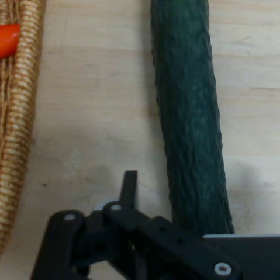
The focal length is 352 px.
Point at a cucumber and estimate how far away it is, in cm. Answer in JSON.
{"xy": [187, 116], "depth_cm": 20.6}
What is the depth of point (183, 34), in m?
0.22
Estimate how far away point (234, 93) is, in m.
0.25
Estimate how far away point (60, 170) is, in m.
0.23
